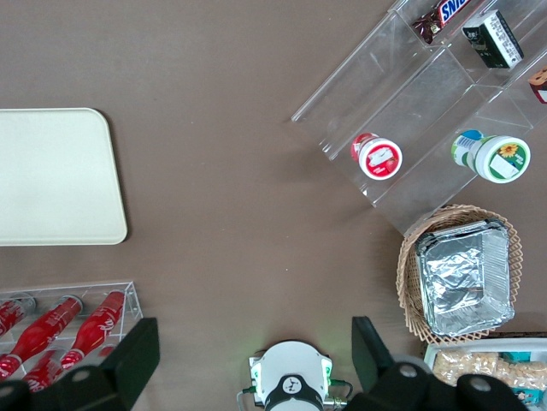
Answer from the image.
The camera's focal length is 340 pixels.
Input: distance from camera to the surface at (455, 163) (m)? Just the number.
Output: 0.526
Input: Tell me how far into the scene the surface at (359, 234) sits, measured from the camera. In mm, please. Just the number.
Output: 661
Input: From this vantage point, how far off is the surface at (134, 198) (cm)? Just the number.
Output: 63.5
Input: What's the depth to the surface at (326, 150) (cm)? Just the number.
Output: 60.6
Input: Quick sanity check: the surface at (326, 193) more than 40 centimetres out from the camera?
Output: Yep.
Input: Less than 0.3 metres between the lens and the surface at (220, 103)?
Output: Nope.
